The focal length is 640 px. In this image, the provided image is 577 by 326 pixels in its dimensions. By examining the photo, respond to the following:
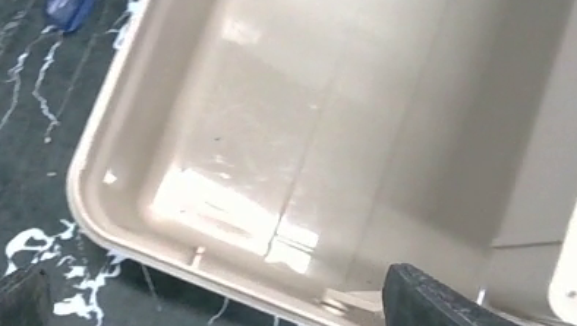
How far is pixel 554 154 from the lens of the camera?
0.649ft

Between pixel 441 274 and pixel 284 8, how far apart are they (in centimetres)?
16.1

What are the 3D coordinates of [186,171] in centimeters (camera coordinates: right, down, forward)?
(-5.2, 0.5, 31.7)

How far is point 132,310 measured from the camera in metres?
0.30

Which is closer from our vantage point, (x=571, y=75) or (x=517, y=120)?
(x=571, y=75)

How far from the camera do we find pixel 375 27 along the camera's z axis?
348 millimetres

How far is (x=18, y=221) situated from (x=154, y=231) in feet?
0.22

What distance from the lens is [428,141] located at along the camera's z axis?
0.34 m

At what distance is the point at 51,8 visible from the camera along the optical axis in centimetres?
30.8

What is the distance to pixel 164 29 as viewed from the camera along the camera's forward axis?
9.51 inches

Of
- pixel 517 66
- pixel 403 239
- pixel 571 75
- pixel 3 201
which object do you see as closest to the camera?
pixel 571 75

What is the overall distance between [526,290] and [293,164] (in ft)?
0.54

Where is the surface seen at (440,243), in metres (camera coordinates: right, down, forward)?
(0.077, 0.042, 0.336)

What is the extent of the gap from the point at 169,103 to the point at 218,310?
10.5cm

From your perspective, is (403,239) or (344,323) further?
(403,239)

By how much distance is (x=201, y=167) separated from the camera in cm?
31.8

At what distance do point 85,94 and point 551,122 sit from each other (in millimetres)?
217

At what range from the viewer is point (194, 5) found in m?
0.28

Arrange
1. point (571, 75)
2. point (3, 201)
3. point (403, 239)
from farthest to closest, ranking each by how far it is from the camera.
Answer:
point (403, 239) → point (3, 201) → point (571, 75)

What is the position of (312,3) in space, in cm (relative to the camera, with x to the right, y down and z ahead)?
(1.2, -8.4, 34.4)

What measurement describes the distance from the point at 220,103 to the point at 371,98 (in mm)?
79

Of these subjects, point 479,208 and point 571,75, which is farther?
point 479,208

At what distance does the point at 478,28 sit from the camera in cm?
35.8
